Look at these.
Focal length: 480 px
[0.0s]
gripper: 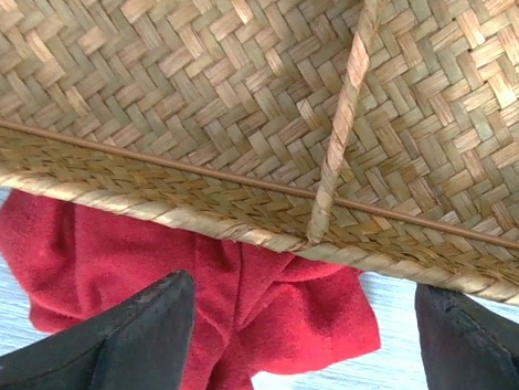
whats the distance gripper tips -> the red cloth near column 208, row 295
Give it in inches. ~1.7 inches
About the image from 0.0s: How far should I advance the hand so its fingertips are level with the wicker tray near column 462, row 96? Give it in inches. ~2.3 inches
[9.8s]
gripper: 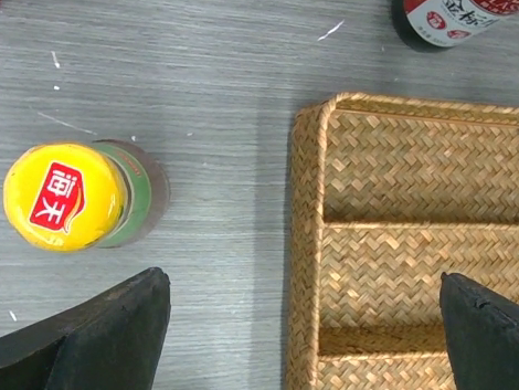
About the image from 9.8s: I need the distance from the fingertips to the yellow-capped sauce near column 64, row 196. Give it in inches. ~2.9 inches
